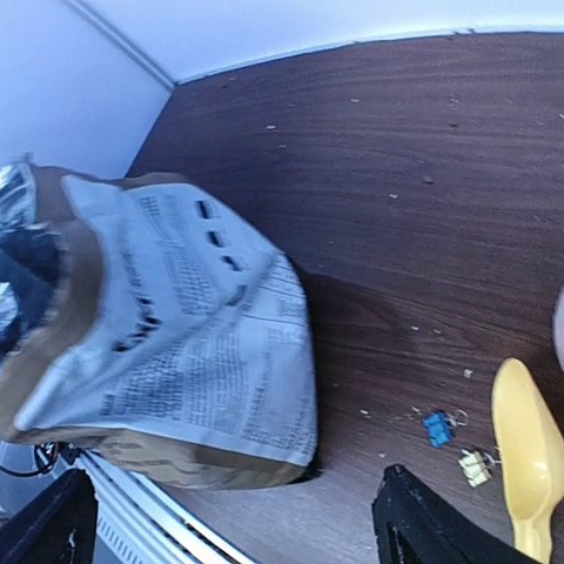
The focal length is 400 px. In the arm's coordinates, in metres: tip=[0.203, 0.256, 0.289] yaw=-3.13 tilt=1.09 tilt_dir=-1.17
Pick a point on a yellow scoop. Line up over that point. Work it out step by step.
Yellow scoop: at (536, 458)
Where the gripper would land: (426, 478)
Offset right in the picture ≈ 0.091 m
Offset up in the picture ≈ -0.006 m (as if seen from straight overhead; perspective puts the point's pixel above the landing spot)
Picture right, in the arm's axes = (cos(yaw), sin(yaw)) = (cos(-3.13), sin(-3.13)) = (-1.000, -0.012)
Picture up, in the arm's axes = (-sin(yaw), cos(yaw)) = (0.012, -1.000)
Move = offset right × picture right + offset up × picture up = 0.091 × (-1.000, -0.012) + (-0.006) × (0.012, -1.000) = (-0.091, 0.005) m
Target = tip + move = (0.203, 0.256) + (-0.091, 0.005) = (0.112, 0.261) m
Length of the move = √((-0.091)² + 0.005²) = 0.091 m
Already lined up (within 0.02 m)? 0.091 ≥ 0.02, so no
